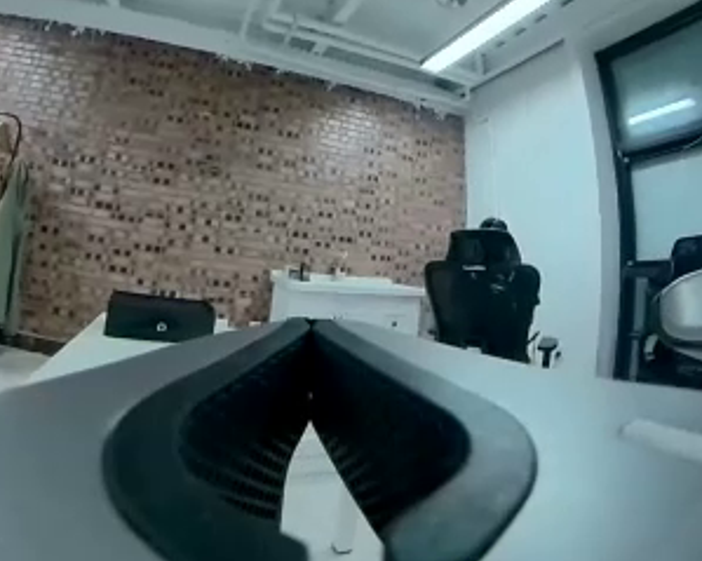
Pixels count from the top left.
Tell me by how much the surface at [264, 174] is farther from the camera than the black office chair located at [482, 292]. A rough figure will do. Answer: 1.0 m.
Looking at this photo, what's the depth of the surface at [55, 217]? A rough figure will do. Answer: 1.9 m.
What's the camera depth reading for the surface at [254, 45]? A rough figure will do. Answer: 2.2 m.
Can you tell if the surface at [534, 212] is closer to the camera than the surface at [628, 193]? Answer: No.
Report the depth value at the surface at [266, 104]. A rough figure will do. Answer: 2.5 m.
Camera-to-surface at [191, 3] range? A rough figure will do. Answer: 2.0 m.
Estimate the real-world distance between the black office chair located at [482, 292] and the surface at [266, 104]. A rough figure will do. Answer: 2.1 m.
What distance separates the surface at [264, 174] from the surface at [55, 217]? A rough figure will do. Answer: 1.6 m.
